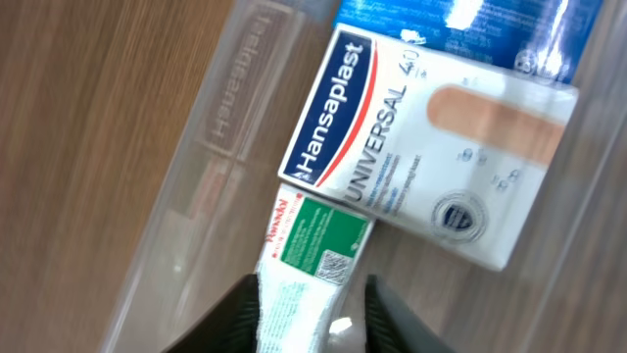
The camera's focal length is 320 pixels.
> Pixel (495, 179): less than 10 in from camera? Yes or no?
yes
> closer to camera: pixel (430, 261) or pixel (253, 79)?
pixel (430, 261)
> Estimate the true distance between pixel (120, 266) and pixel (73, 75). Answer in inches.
5.6 in
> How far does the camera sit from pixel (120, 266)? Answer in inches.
8.4 in
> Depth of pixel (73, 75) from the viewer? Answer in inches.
9.1 in
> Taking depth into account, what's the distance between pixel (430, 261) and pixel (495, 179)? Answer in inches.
2.6 in
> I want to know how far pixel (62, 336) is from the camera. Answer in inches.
8.7 in
